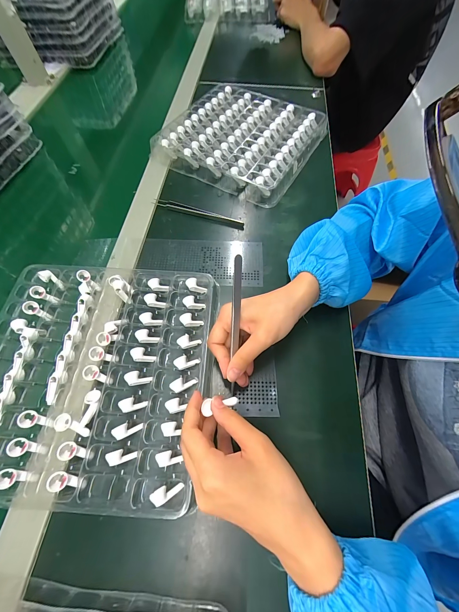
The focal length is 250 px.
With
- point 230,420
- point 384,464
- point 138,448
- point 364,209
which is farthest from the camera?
point 384,464

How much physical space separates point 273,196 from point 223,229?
105mm

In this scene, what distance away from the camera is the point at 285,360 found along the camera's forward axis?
0.299m

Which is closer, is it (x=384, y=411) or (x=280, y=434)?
(x=280, y=434)

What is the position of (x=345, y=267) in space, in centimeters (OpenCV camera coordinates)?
(12.3, -4.1, 26.6)

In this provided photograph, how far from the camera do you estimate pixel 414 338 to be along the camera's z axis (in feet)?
0.982

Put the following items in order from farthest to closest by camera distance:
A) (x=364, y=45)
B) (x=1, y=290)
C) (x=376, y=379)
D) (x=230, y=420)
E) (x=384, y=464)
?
1. (x=364, y=45)
2. (x=1, y=290)
3. (x=376, y=379)
4. (x=384, y=464)
5. (x=230, y=420)

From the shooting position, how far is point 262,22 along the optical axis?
2.357 feet

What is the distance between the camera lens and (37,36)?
604 millimetres

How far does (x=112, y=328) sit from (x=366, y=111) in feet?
3.258

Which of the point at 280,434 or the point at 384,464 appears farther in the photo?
the point at 384,464

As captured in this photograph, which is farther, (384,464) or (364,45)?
(364,45)

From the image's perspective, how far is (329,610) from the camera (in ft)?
0.511

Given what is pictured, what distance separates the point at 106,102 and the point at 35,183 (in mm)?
409

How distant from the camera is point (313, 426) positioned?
26.9 cm

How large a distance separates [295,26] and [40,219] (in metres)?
0.817

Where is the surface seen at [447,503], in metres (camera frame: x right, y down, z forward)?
(0.195, 0.177, 0.225)

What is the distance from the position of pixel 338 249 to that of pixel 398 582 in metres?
0.261

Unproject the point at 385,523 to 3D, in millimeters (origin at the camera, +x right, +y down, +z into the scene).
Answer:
(217, 302, 349)

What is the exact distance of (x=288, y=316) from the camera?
245 mm

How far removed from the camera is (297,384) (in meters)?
0.288

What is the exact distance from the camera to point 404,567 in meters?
0.174

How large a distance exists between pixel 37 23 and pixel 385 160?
1791 millimetres
